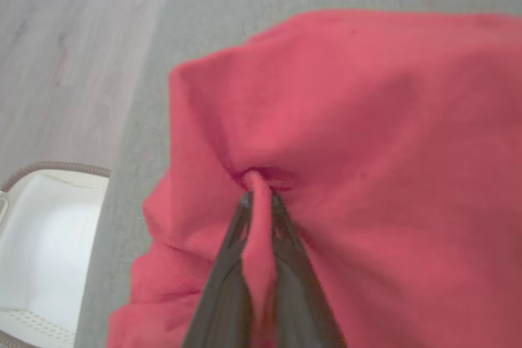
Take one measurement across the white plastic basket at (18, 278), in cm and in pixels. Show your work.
True size ~ 24.4 cm
Edge pixels: (5, 344), (43, 163)
Size in the image = sqrt((43 - 5)**2 + (344 - 163)**2) = 185 px
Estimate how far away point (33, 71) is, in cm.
78.5
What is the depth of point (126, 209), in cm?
17.1
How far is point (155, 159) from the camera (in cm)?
17.7
